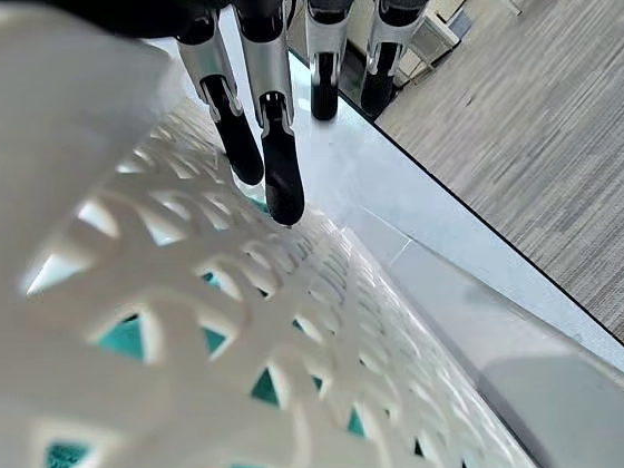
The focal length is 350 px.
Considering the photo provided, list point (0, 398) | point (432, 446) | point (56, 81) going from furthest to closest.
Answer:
point (432, 446), point (56, 81), point (0, 398)

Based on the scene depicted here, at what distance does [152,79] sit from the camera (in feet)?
0.345

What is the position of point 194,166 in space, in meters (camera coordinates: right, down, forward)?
(-0.042, -0.024, 0.128)

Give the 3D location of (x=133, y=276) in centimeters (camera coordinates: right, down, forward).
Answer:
(-3.3, 0.8, 6.5)

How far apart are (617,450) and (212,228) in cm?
15.2

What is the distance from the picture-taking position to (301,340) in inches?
3.42

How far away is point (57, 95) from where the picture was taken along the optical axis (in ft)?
0.224

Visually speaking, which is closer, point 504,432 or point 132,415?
point 132,415

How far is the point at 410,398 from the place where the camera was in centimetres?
10.5

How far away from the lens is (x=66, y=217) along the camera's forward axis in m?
0.066

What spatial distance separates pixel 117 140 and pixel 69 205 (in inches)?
1.18

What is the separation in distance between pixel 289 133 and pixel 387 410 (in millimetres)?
81

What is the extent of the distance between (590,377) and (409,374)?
80 mm

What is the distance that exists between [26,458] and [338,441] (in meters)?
0.051

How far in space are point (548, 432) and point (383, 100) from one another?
0.539 ft

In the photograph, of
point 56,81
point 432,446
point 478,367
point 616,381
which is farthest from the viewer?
point 478,367

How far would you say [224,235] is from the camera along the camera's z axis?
10.0 cm

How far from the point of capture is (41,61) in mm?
62

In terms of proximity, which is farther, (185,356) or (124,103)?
(124,103)

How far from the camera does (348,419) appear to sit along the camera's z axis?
76 mm

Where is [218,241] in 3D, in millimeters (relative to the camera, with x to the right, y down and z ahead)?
(-25, 2, 95)

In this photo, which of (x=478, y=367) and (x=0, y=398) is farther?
(x=478, y=367)

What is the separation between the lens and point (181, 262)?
77 millimetres
